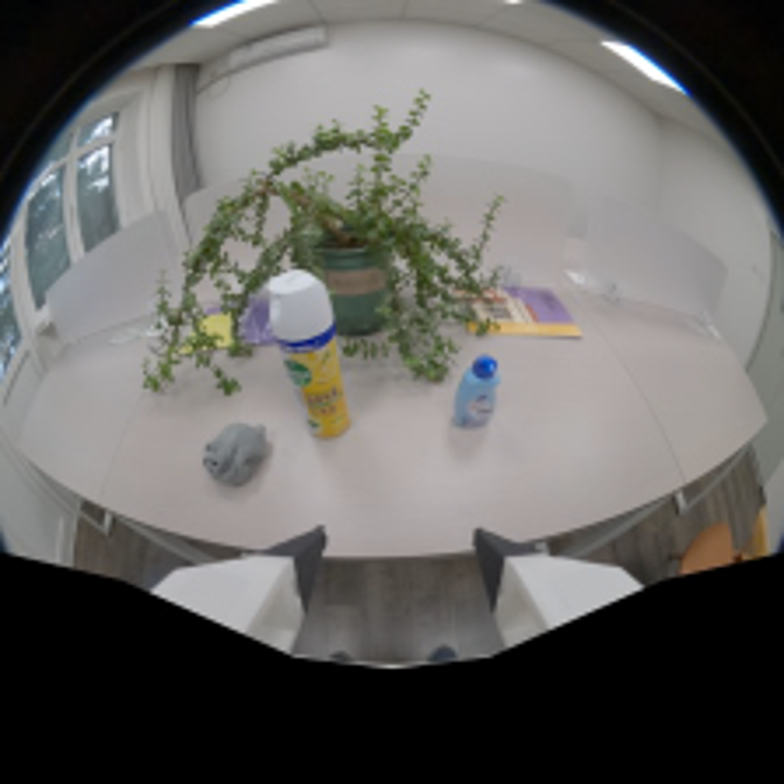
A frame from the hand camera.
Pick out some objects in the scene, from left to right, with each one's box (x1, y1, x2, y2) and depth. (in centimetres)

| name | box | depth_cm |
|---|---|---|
| green potted plant | [144, 91, 500, 396] | 43.1 |
| gray animal figurine | [203, 424, 266, 486] | 33.7 |
| yellow spray can | [270, 270, 350, 438] | 26.8 |
| blue plastic bottle | [455, 354, 500, 427] | 34.7 |
| purple and yellow book | [472, 287, 581, 336] | 59.8 |

